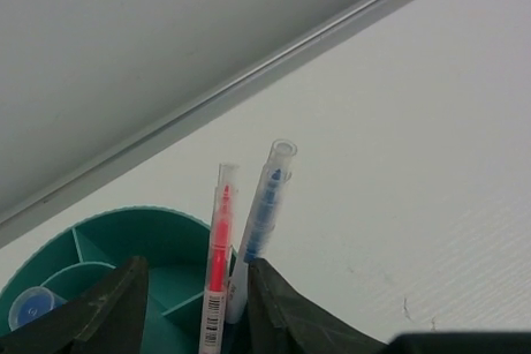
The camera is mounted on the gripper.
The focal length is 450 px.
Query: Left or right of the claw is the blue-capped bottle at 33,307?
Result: left
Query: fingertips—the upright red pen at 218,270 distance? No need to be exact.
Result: 3 centimeters
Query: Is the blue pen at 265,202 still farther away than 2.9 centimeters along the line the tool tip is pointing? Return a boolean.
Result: false
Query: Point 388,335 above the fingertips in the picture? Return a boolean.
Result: false
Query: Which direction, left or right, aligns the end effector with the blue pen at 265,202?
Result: right
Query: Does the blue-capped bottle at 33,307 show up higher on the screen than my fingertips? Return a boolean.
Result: false
